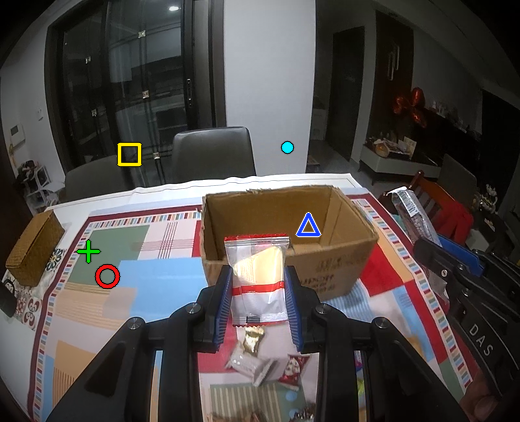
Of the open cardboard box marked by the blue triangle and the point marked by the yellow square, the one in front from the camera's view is the open cardboard box marked by the blue triangle.
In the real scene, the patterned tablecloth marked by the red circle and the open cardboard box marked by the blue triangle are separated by forty-six centimetres, point to point.
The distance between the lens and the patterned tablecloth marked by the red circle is thirty-five centimetres.
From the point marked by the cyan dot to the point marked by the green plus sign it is one hundred thirty-seven centimetres.
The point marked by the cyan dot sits one hundred forty centimetres from the camera.
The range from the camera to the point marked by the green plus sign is forty centimetres.
